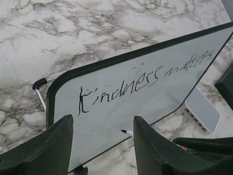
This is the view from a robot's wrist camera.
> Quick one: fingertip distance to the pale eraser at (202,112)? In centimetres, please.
41.4 cm
